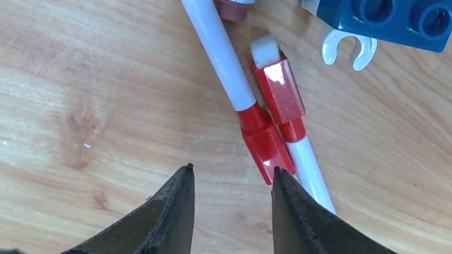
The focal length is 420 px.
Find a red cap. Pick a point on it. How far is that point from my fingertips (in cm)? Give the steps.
Where the fingertips would meet: at (233, 178), depth: about 14.9 cm
Red cap: at (259, 133), depth: about 16.3 cm
Ahead = object depth - fingertip depth = 16.3 - 14.9 = 1.4 cm
Right of the fingertips: about 1.0 cm
Down from the fingertips: about -1.5 cm
Total distance = sqrt(ahead^2 + right^2 + down^2) = sqrt(1.4^2 + 1.0^2 + (-1.5)^2) = 2.3 cm
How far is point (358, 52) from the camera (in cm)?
15.4
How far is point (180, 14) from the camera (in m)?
0.148
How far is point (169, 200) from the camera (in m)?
0.108
